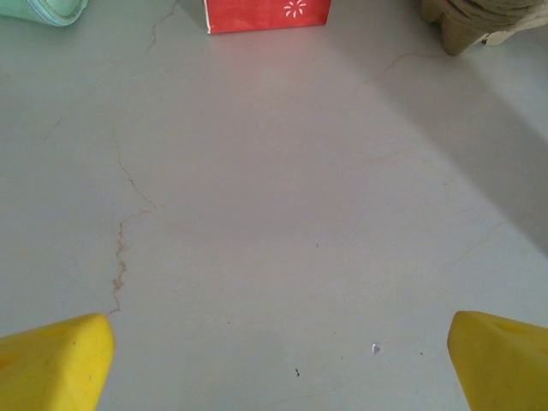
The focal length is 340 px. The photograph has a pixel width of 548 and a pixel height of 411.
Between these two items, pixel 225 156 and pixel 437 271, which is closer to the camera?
pixel 437 271

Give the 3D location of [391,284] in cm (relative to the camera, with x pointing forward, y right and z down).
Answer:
(21.9, 7.6, 5.2)

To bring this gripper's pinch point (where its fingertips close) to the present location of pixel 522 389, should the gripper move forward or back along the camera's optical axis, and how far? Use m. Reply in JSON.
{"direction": "back", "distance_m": 0.026}

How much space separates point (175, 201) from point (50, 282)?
0.093 metres

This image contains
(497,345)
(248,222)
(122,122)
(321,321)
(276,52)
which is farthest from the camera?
(276,52)

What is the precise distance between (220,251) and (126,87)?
0.160 meters

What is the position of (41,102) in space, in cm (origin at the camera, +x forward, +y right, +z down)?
(26.4, -18.5, -8.1)

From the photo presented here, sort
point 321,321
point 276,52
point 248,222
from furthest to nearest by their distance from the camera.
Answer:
point 276,52 > point 248,222 > point 321,321

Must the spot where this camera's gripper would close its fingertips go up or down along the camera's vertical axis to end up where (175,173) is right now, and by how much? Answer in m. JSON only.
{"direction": "up", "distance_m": 0.058}

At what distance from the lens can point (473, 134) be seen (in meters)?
0.269

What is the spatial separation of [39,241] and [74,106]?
0.364ft

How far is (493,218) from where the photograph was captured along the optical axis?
0.240 m

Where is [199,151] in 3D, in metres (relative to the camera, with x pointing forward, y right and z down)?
(0.252, -0.056, -0.040)

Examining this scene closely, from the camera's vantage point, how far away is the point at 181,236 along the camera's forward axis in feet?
0.739

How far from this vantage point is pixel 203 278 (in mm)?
215

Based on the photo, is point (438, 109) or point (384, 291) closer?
point (384, 291)

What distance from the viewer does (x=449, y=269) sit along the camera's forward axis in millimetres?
224

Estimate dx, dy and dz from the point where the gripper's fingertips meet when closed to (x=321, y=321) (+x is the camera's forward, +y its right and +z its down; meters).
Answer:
(0.114, 0.027, 0.037)

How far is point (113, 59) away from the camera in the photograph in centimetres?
28.4

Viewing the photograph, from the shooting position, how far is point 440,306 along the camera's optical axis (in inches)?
8.44

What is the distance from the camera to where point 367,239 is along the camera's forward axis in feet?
0.756

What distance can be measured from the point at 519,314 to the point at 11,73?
418 millimetres

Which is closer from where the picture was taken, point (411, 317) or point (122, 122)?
point (411, 317)

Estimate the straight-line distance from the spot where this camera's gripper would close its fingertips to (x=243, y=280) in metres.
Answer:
0.125

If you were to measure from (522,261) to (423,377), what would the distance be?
0.108m

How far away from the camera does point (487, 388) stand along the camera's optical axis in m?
0.078

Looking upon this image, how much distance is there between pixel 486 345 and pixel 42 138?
29.6 cm
